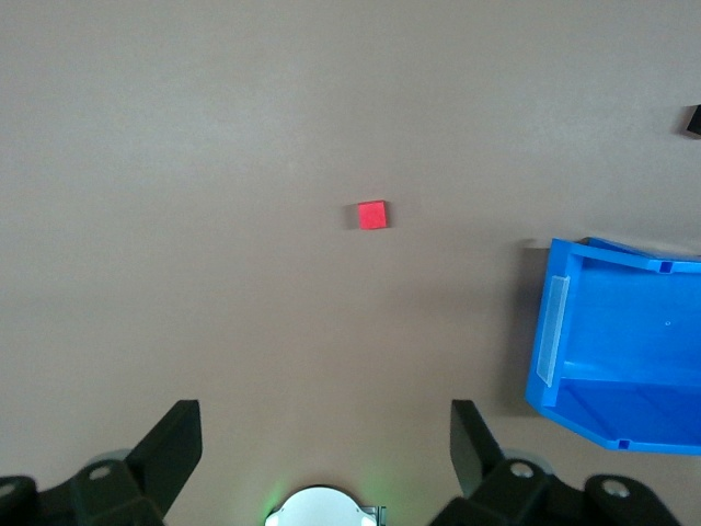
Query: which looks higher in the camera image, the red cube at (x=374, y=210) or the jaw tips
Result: The red cube at (x=374, y=210).
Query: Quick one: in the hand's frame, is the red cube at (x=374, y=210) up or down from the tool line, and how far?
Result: Up by 10.3 cm.
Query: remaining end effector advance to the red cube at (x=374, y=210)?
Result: Around 43.0 cm.
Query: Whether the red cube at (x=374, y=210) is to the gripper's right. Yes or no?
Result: Yes.
